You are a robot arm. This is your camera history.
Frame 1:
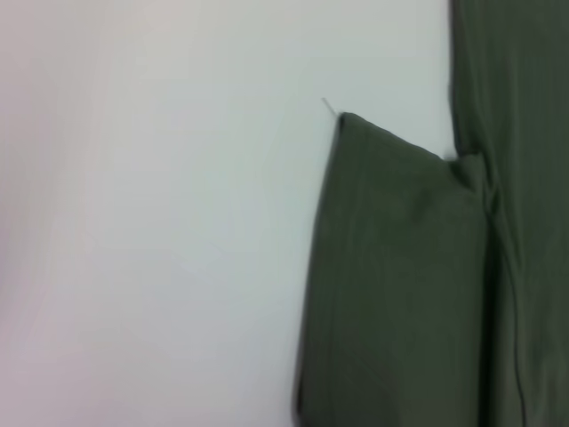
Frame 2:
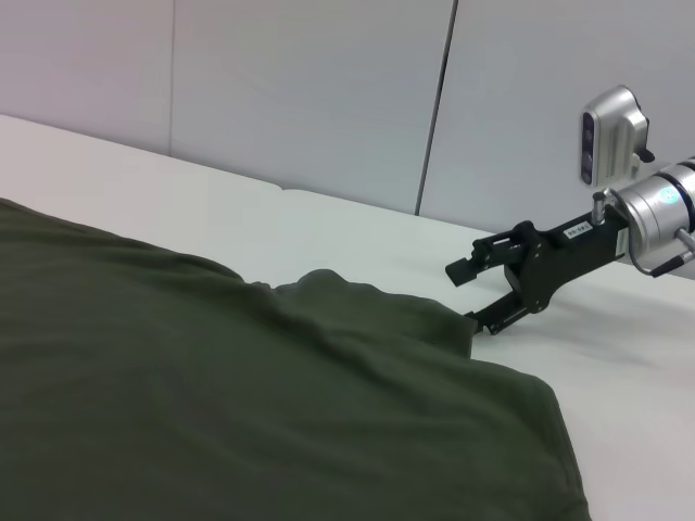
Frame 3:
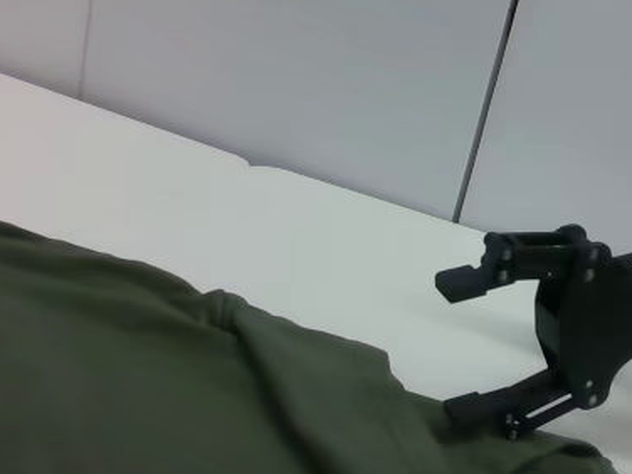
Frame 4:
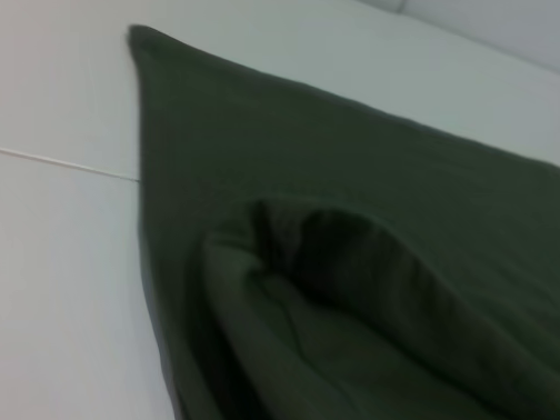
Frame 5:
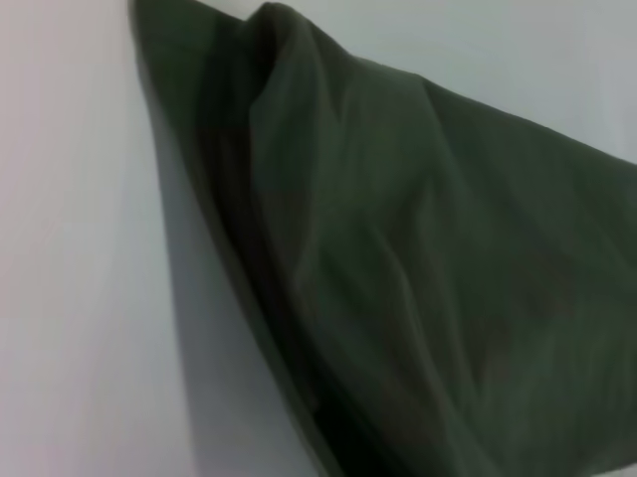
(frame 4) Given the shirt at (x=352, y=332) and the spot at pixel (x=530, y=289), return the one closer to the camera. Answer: The shirt at (x=352, y=332)
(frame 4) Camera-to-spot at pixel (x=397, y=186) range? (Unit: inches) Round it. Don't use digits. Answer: Seventeen inches
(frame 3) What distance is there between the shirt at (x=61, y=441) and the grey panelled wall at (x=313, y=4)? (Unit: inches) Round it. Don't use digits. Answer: Nineteen inches
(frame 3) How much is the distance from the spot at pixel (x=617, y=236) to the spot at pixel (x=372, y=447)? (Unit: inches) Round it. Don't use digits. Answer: Fifteen inches
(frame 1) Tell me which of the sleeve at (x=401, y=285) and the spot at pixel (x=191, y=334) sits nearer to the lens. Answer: The spot at pixel (x=191, y=334)
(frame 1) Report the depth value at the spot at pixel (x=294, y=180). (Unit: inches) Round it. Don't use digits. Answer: Nine inches
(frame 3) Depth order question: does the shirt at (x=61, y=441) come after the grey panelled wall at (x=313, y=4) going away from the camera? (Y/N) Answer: N
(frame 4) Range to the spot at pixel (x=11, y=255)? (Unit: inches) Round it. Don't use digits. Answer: Ten inches
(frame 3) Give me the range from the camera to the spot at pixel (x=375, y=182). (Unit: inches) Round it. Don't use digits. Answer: Thirty-three inches
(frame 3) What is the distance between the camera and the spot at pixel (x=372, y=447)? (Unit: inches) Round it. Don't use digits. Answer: Eighteen inches
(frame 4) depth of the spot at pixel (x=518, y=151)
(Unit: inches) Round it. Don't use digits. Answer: Twenty-four inches
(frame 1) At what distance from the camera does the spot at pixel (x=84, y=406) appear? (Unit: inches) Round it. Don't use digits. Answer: Six inches
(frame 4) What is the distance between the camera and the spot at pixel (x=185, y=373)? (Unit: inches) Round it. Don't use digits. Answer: Nine inches
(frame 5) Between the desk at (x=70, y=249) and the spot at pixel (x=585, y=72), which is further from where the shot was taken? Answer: The spot at pixel (x=585, y=72)
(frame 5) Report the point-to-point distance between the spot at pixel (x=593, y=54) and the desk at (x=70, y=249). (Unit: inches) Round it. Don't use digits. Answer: Twenty inches
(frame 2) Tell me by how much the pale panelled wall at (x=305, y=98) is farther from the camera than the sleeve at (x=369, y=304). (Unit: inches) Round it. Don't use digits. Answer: Ten inches
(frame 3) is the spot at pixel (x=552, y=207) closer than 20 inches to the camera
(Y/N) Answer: N
